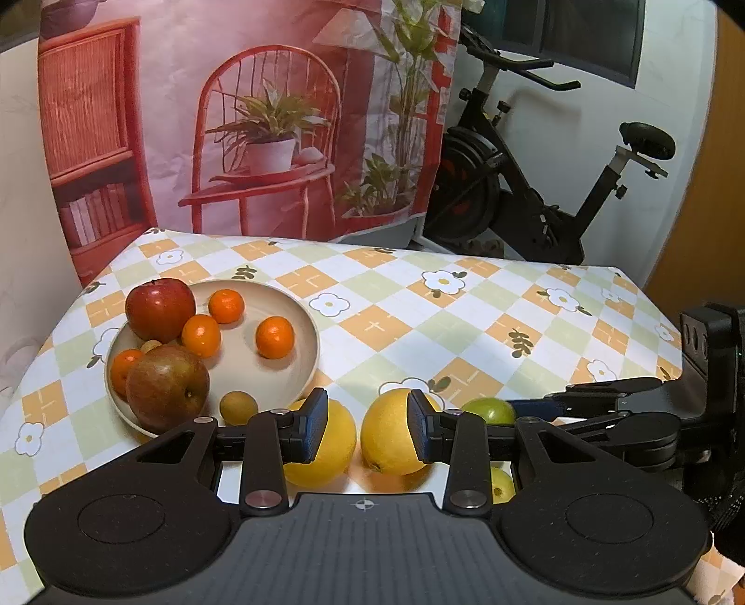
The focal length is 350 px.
estimated depth of the red apple near column 159, row 307: 265 millimeters.
width of the orange near column 275, row 334 in scene: 33 millimeters.
range the red apple near column 159, row 307 to the orange near column 275, row 334: 108 millimeters.
